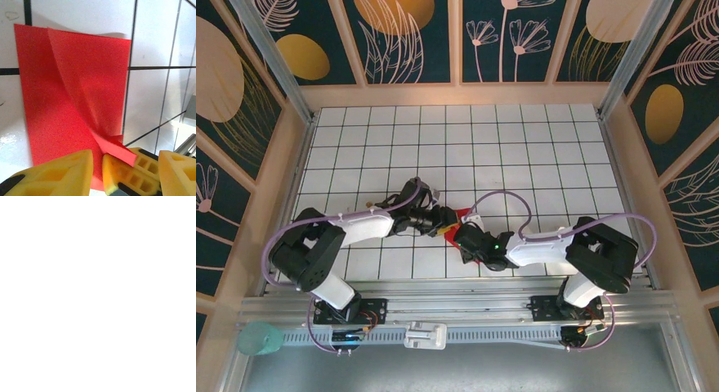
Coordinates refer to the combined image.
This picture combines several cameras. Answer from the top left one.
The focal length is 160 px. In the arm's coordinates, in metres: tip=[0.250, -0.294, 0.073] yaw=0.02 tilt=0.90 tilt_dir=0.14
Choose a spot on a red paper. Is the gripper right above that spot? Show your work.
Red paper: at (74, 90)
Going straight down, the gripper lands at: (65, 124)
Gap right in the image: about 0.012 m
Gap up in the image: about 0.026 m
Image right, in the arm's axes = (cos(yaw), sin(yaw)) = (cos(0.02), sin(0.02)) = (1.000, 0.020)
Image up, in the arm's axes = (-sin(yaw), cos(yaw)) = (-0.020, 1.000)
Move = gap right * image right + gap up * image up = 0.012 * (1.000, 0.020) + 0.026 * (-0.020, 1.000) = (0.011, 0.026) m
New position = tip + move = (0.250, -0.294) + (0.011, 0.026) = (0.261, -0.268) m
Length of the move = sqrt(0.011^2 + 0.026^2) = 0.028 m
Lined up (within 0.02 m)? 0.028 >= 0.02, so no
